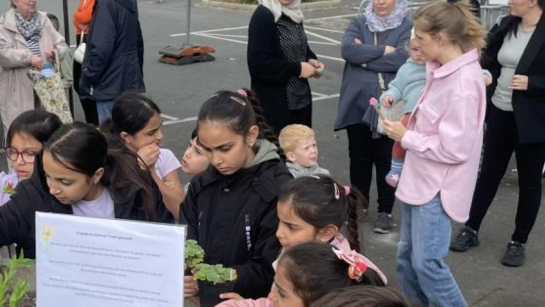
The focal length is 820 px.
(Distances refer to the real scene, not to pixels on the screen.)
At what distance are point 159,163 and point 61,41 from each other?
11.8 feet

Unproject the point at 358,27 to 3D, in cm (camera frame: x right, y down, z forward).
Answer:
(59, -89, 602)

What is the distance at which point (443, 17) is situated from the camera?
13.5ft

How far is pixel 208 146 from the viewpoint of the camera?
3156 mm

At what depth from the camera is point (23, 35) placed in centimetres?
715

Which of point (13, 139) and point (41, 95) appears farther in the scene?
point (41, 95)

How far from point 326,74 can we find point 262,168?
9544 millimetres

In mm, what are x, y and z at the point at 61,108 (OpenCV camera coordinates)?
(-1898, -414, 7235)

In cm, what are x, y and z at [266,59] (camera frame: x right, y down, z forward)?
(-5, -63, 558)

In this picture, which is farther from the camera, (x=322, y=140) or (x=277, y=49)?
(x=322, y=140)

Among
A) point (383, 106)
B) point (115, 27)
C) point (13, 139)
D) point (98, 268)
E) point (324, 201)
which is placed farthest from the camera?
point (115, 27)

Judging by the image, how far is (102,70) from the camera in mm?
6389

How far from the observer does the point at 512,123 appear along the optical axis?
5649mm

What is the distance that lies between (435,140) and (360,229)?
31.4 inches

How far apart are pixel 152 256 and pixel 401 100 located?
3.61 m

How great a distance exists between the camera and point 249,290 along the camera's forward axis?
2.91 meters

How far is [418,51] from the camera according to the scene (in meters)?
5.01

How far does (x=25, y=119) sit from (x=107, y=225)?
6.15ft

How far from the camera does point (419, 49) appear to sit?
4547 mm

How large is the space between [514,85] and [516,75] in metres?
0.09

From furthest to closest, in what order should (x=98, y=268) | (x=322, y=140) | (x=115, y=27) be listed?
(x=322, y=140) > (x=115, y=27) > (x=98, y=268)

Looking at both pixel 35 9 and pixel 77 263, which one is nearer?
pixel 77 263

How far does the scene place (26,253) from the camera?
3.16 metres
